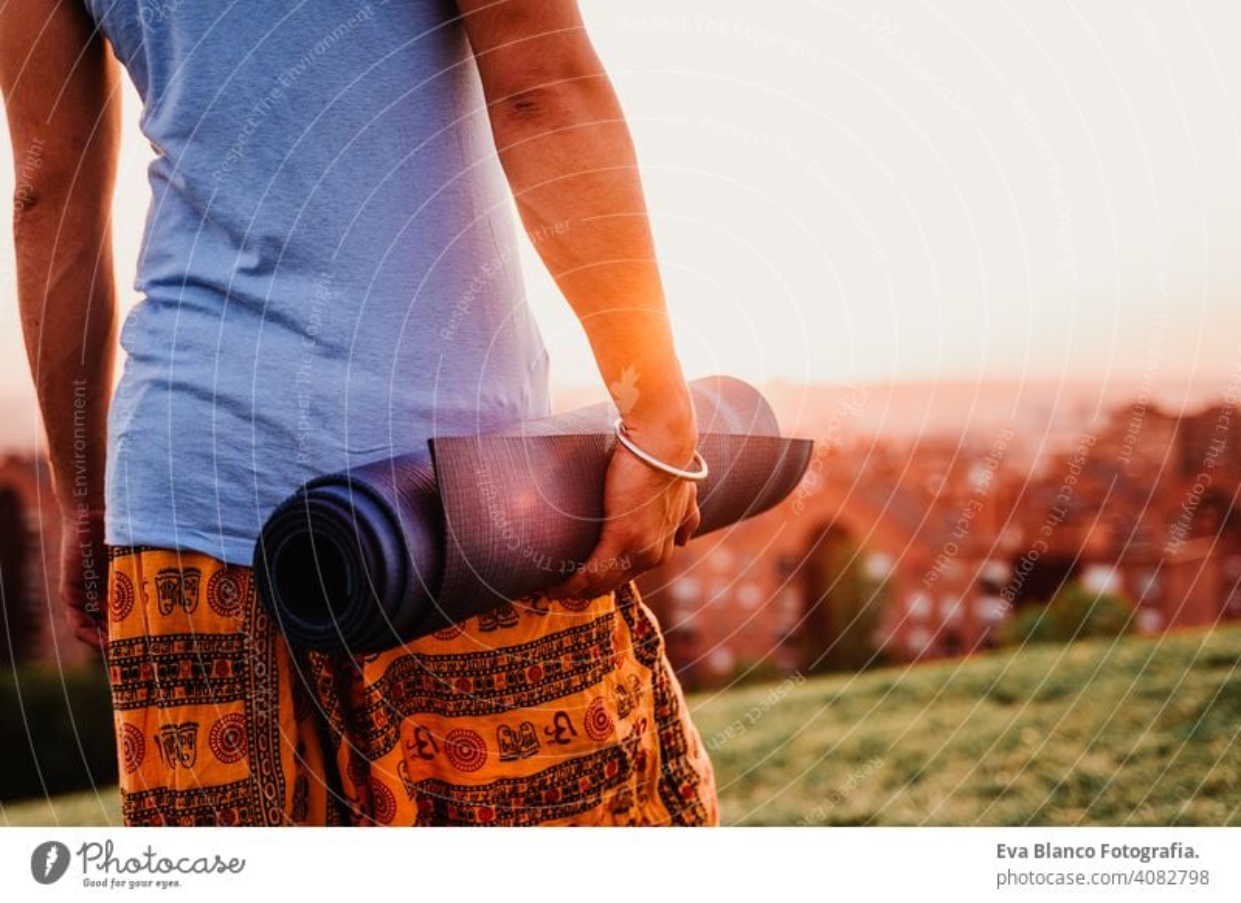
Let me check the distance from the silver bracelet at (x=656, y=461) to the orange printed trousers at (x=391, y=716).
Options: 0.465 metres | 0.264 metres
0.264 metres

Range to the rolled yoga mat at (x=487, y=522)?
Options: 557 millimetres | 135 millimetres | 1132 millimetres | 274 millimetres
1132 millimetres

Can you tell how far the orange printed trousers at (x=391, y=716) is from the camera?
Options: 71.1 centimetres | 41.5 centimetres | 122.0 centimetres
122.0 centimetres

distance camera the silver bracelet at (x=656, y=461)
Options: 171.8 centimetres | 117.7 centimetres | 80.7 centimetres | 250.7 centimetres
117.7 centimetres

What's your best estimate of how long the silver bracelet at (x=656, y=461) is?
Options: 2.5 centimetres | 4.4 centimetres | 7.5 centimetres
7.5 centimetres

